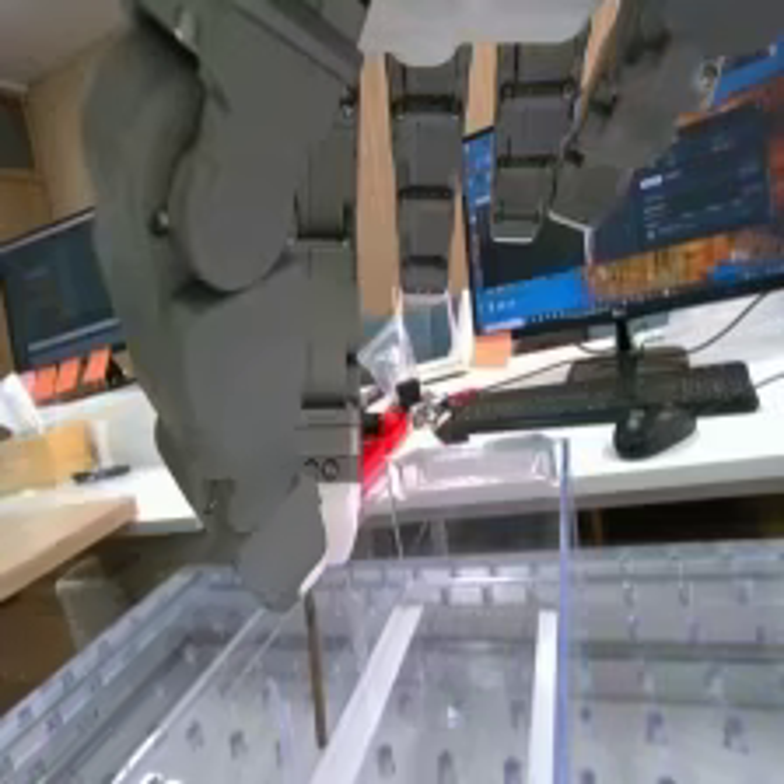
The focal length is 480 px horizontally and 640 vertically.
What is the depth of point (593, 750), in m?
0.167
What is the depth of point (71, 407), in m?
1.260
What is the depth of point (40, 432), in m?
1.180
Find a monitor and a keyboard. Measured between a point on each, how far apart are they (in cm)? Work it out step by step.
Monitor: at (57, 306), depth ~ 147.9 cm
Keyboard: at (712, 390), depth ~ 63.4 cm
Gap across the image ~ 148.9 cm
Depth gap = 147.9 - 63.4 = 84.5 cm
Distance = sqrt(gap across the image**2 + depth gap**2) = sqrt(148.9**2 + 84.5**2) = 171.2 cm
